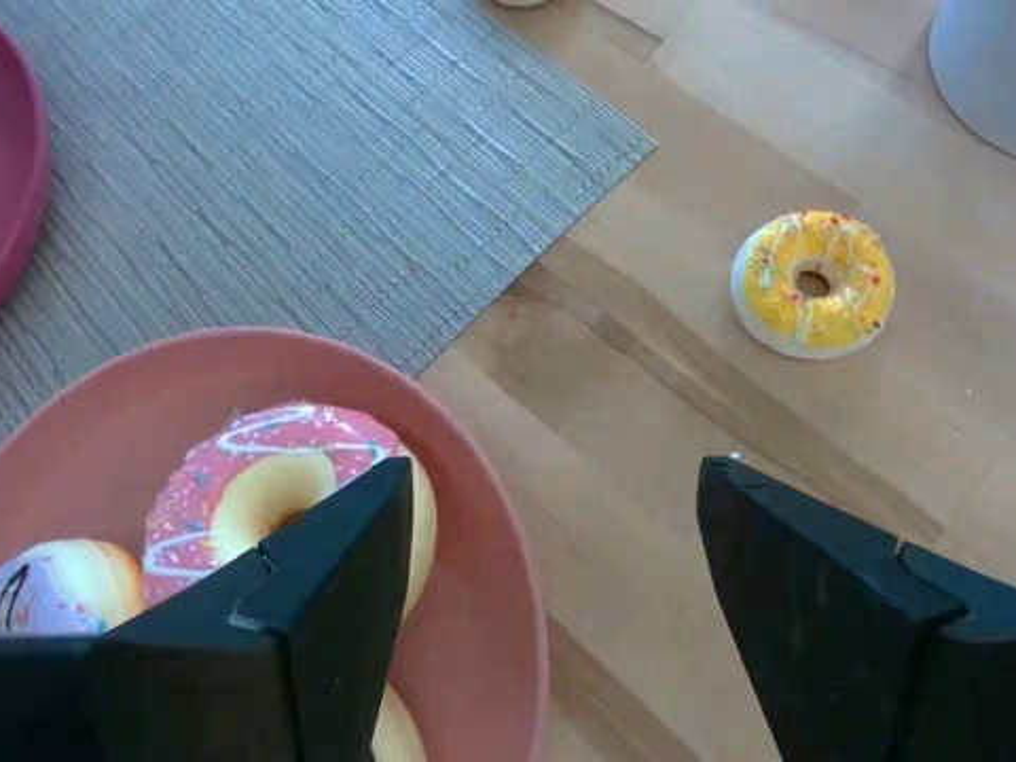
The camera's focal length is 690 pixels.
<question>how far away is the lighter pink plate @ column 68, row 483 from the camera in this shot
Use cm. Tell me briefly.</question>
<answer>23.1cm, roughly.</answer>
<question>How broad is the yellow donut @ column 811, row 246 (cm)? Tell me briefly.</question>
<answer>My estimate is 4.8cm.</answer>
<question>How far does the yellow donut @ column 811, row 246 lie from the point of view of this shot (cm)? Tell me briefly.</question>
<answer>Roughly 21.8cm.</answer>
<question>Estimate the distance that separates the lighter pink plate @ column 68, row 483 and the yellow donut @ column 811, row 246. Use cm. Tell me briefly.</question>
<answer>I'd say 25.7cm.</answer>
